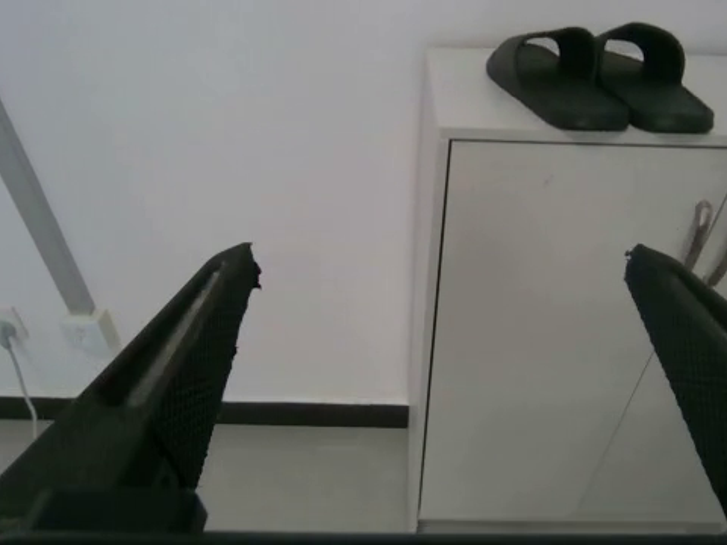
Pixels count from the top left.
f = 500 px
The actual distance between the surface at (648,177) and the black slippers seen at (600,76) is close to 0.091 metres.
Seen from the camera, of the surface at (68,214) and the black slippers seen at (600,76) the further one is the surface at (68,214).
Between the surface at (648,177) and the surface at (386,305), the one that comes first in depth is the surface at (648,177).
The distance separating the surface at (468,286) and the surface at (382,239) is roughly 0.253 metres.
From where the picture was taken, the surface at (512,506) is about 0.594 metres away.
